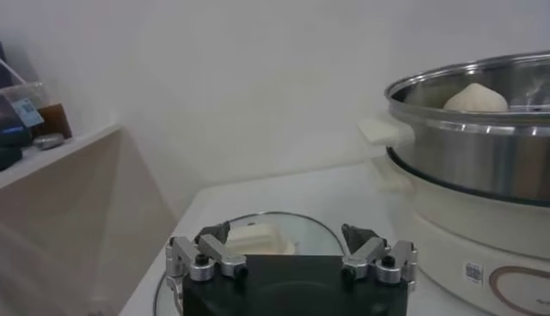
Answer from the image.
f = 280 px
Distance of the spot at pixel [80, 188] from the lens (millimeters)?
771 mm
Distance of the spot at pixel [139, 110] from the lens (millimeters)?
669 mm
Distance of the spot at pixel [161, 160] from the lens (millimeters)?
716 mm
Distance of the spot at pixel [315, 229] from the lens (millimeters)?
475 mm
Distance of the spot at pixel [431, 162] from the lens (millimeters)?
268 mm
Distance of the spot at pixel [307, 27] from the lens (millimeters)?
573 mm
